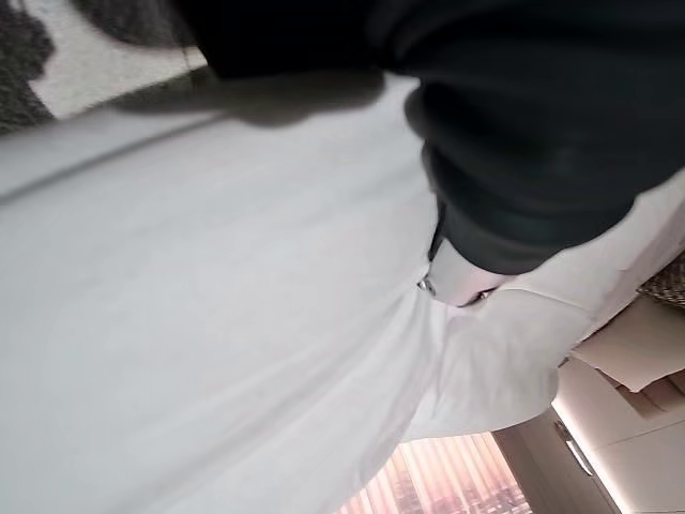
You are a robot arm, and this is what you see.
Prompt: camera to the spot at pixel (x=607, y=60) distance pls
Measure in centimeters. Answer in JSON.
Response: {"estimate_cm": 8}

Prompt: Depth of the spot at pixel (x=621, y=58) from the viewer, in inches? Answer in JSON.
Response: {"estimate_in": 3}

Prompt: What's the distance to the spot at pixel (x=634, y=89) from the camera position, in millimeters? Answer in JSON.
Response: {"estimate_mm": 80}

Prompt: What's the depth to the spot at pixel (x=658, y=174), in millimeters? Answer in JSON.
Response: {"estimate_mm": 103}

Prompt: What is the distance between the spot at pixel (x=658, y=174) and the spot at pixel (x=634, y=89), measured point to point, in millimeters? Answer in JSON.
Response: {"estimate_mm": 38}

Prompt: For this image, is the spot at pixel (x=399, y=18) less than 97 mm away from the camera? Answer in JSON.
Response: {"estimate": true}

